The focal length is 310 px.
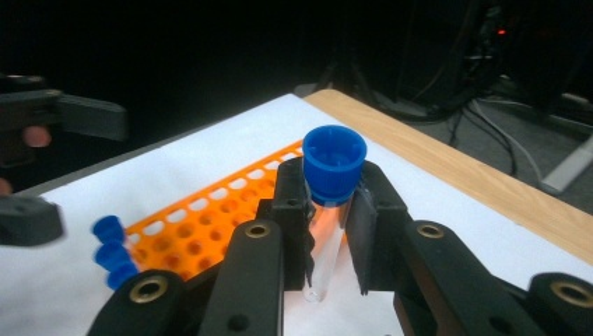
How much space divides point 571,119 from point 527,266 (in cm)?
175.7

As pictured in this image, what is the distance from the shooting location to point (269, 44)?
126.9 centimetres

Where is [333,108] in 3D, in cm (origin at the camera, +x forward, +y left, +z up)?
(55.6, -6.9, 10.8)

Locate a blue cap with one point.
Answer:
(334,163)

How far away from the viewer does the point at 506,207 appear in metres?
0.366

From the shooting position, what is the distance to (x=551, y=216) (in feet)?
1.158

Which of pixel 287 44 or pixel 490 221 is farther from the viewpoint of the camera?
pixel 287 44

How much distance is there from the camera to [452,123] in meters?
1.581

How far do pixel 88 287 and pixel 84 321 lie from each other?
0.108ft

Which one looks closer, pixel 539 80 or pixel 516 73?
pixel 539 80

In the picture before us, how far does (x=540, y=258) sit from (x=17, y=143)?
0.438 metres

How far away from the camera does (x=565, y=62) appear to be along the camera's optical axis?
124.2cm

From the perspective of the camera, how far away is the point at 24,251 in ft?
1.058

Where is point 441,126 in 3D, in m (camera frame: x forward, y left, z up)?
(1.564, -0.751, 0.210)

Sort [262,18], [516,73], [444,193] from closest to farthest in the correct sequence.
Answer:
[444,193] → [262,18] → [516,73]

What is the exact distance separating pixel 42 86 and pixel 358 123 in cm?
41.4

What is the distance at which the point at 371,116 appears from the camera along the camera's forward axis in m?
0.529

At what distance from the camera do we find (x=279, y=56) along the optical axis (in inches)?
52.86
